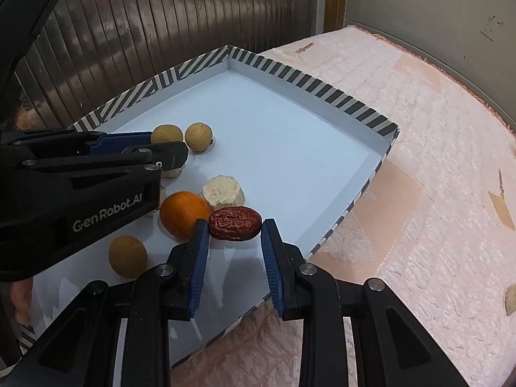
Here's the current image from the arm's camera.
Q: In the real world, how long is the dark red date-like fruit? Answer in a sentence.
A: In the real world, the longest dimension of the dark red date-like fruit is about 2.8 cm.
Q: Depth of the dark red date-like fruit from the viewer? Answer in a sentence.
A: The dark red date-like fruit is at a depth of 11.7 cm.
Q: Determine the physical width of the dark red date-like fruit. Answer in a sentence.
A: Width-wise, the dark red date-like fruit comes in at 1.9 cm.
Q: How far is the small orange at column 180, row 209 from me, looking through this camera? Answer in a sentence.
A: The small orange at column 180, row 209 appears at a camera distance of 13.0 cm.
